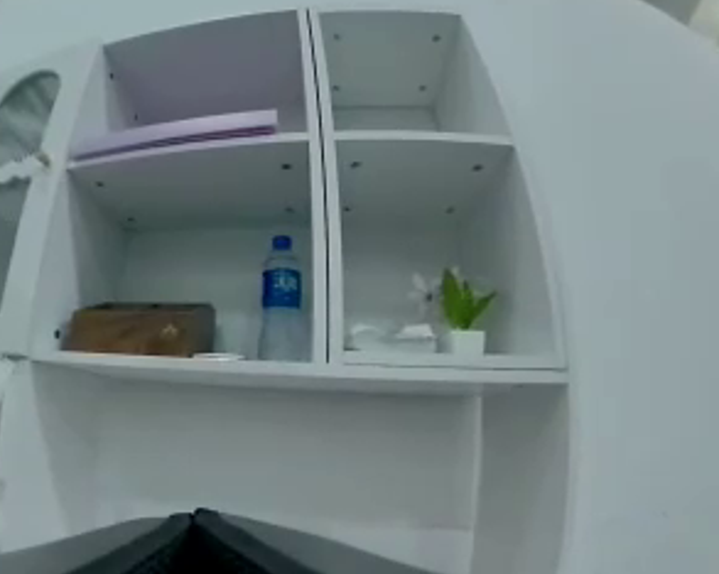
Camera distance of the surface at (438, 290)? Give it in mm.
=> Roughly 601 mm.
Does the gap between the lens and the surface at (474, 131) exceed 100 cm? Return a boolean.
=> False
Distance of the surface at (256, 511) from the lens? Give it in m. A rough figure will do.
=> Approximately 0.57 m.
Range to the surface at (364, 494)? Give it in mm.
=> Roughly 604 mm.
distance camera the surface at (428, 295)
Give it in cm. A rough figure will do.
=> That's 61 cm.
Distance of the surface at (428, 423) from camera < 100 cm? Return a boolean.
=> True
